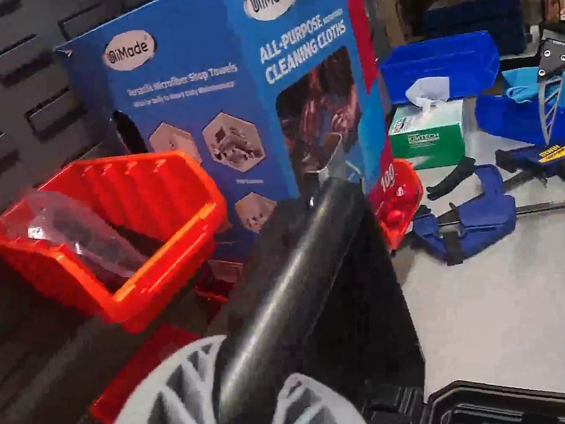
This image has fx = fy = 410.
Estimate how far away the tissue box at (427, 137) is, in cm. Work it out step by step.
Real size: about 9.6 cm
Opposite edges: (425, 111), (431, 167)
Size in the image = sqrt((431 - 425)^2 + (167 - 111)^2) = 56 px
Distance = focal length * real size / size in the image = 410 * 9.6 / 56 = 70.3 cm
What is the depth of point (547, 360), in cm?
36.8
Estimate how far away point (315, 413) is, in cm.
9.5
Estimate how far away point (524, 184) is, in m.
0.566
